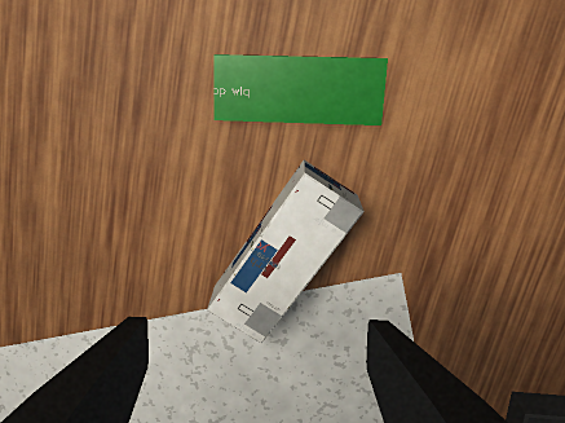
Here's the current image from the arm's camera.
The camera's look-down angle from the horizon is 71 degrees.
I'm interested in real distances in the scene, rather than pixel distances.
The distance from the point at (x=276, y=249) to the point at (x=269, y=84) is 6.8 cm.
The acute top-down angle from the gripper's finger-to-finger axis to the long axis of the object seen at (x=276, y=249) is 57 degrees.
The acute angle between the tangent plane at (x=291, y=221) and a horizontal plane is 0 degrees.
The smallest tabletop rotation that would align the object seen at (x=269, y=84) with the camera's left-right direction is 2 degrees.
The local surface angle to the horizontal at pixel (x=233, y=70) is 0 degrees.
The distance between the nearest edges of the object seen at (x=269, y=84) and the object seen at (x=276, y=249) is 1.6 cm.
